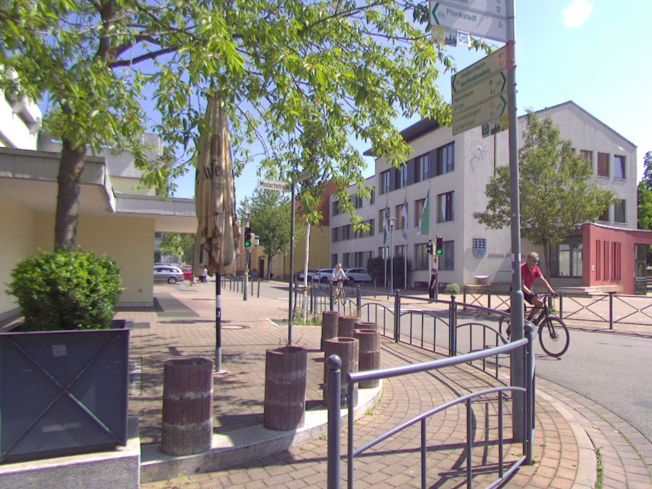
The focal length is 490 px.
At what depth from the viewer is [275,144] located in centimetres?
866

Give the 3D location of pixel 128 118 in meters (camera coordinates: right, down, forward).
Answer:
(-1.38, -0.85, 3.63)

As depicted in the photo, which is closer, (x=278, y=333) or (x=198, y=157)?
(x=198, y=157)

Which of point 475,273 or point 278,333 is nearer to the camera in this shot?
point 278,333

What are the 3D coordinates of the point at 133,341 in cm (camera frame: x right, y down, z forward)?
(-325, 159, 864)

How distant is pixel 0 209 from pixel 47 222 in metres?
3.83

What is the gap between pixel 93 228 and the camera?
15.4 metres

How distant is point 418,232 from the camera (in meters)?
31.0

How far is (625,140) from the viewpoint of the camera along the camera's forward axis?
36163 mm

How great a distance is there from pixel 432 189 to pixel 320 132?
106 ft

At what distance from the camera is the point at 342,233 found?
60.5 metres

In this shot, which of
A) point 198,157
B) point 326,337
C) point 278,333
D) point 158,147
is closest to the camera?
point 198,157

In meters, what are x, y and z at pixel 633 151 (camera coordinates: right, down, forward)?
(23.70, -6.90, 36.38)

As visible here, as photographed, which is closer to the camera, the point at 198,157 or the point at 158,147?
the point at 198,157

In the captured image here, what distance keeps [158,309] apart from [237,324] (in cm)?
462

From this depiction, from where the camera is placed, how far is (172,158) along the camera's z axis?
8.27 meters

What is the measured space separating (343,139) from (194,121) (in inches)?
67.4

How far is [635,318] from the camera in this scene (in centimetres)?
1632

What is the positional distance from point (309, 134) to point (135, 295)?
13.2 metres

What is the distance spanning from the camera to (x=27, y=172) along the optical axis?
8.78 m

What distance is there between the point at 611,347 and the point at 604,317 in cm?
818

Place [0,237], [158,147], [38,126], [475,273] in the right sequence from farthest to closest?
[475,273] > [38,126] > [0,237] > [158,147]

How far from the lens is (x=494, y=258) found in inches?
1258
